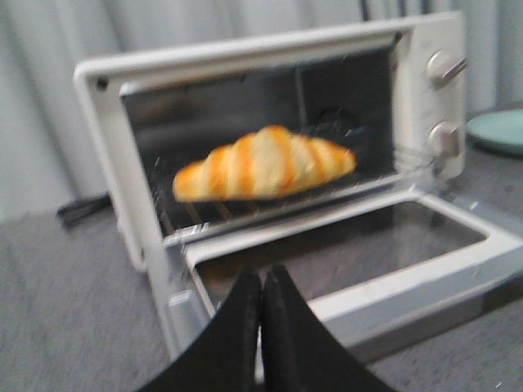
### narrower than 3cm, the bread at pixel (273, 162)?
no

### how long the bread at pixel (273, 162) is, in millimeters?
144mm

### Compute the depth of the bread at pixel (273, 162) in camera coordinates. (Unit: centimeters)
31.6cm

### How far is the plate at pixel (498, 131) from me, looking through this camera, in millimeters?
612mm

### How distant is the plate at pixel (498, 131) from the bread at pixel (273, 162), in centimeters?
46.0cm

